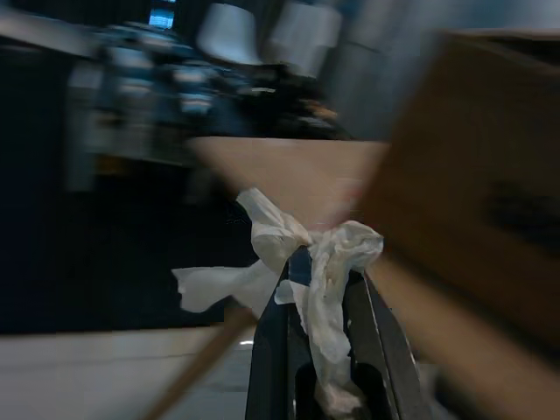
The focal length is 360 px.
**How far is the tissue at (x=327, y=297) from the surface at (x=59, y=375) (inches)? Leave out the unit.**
37.6

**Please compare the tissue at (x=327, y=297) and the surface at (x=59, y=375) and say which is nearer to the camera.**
tissue at (x=327, y=297)

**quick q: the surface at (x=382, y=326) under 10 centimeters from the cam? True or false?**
True.

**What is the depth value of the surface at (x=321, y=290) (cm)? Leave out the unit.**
7.7

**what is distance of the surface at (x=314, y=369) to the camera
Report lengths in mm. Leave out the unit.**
67

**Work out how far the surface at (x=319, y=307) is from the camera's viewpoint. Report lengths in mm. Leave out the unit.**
73

